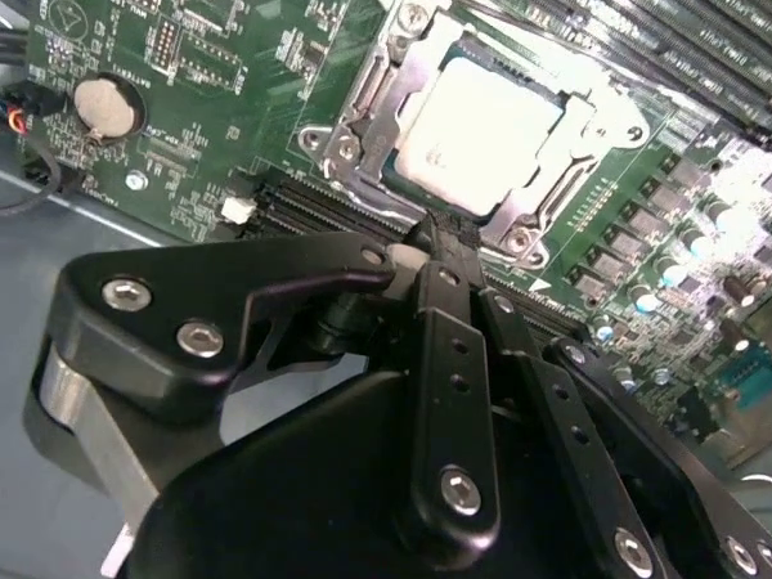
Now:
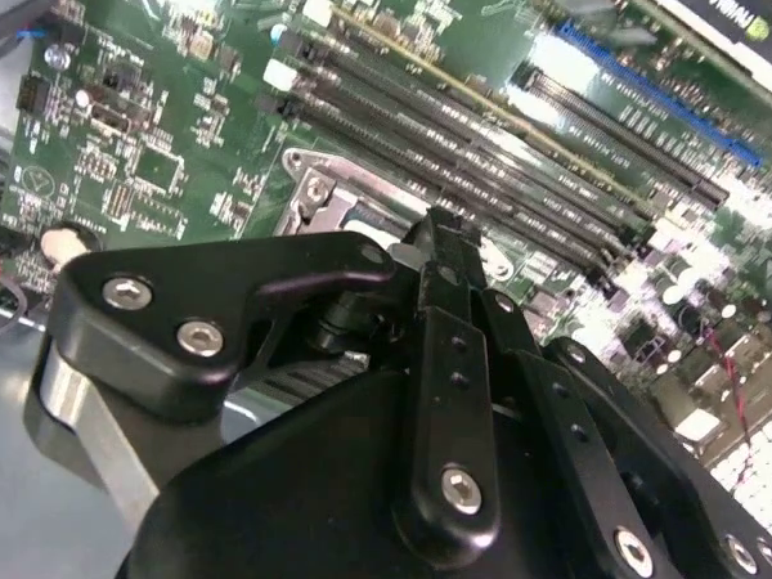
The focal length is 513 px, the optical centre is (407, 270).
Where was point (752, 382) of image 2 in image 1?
out of view
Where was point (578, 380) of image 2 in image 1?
on the gripper
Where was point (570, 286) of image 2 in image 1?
[718, 155]
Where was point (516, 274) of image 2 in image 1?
[652, 139]
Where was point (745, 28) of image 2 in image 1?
out of view
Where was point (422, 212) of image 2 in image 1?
[543, 51]
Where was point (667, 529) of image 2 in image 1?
on the gripper
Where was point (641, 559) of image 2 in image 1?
on the gripper
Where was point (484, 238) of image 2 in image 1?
[619, 86]
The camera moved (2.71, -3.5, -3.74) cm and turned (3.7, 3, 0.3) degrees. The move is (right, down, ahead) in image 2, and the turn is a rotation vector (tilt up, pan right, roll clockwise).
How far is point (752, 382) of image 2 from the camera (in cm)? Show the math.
Same point in image 1: out of view, so can't triangulate
Depth: about 21.6 cm
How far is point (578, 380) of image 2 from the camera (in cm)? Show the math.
Same point in image 1: it moves with the camera, so can't triangulate
Depth: about 10.9 cm
